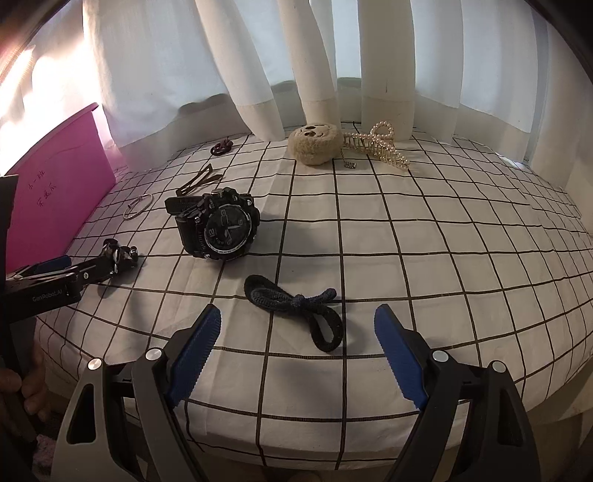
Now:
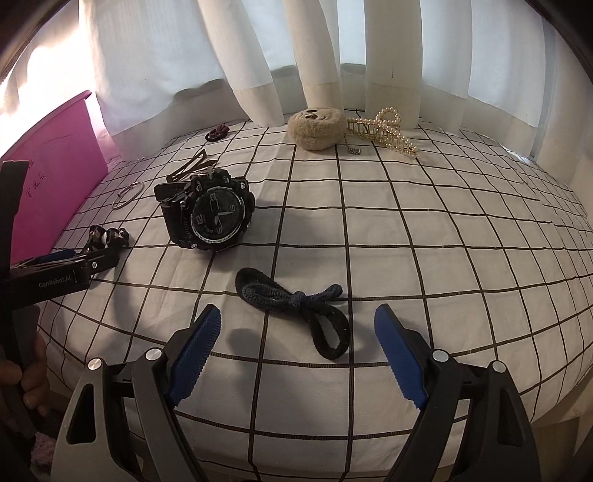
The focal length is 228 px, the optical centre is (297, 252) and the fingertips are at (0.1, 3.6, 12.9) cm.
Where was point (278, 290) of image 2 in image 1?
[281, 294]
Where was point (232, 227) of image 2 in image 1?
[240, 239]
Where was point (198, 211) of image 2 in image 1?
[210, 225]
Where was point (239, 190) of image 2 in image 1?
[246, 207]
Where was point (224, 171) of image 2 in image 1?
[233, 190]
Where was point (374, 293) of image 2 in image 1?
[365, 295]
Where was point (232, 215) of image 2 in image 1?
[240, 229]
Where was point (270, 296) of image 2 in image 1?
[274, 299]
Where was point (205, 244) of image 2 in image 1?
[217, 255]
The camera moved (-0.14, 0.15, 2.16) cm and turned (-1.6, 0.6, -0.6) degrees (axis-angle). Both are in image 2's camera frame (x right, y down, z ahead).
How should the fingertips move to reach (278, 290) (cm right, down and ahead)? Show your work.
Same point in image 1: (281, 294)
Lens distortion: small
With the camera's turn undone = (281, 294) rotated by (1.6, -0.6, 0.6) degrees = (278, 287)
Parallax in y = 287 − 290 = -3 px, too small to triangulate
Depth ≈ 12.3 cm
Right of the camera = (x − centre x) × depth / focal length = (278 − 297) × 12.3 / 228 = -1.0 cm
Down from the camera = (y − centre y) × depth / focal length = (290 − 252) × 12.3 / 228 = 2.1 cm
Offset = (right, down, depth) − fingertips = (-1.0, 2.1, 12.3) − (0.1, 3.6, 12.9) = (-1.1, -1.5, -0.6) cm
Between the fingers? maybe
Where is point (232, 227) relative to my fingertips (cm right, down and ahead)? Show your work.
Same point in image 1: (240, 239)
Lens distortion: small
With the camera's turn undone = (240, 239) rotated by (1.6, -0.6, 0.6) degrees = (238, 232)
Parallax in x = 238 − 232 = 6 px, too small to triangulate
Depth ≈ 15.3 cm
Right of the camera = (x − centre x) × depth / focal length = (232 − 297) × 15.3 / 228 = -4.4 cm
Down from the camera = (y − centre y) × depth / focal length = (227 − 252) × 15.3 / 228 = -1.7 cm
Offset = (right, down, depth) − fingertips = (-4.4, -1.7, 15.3) − (0.1, 3.6, 12.9) = (-4.5, -5.3, 2.4) cm
Between the fingers? no
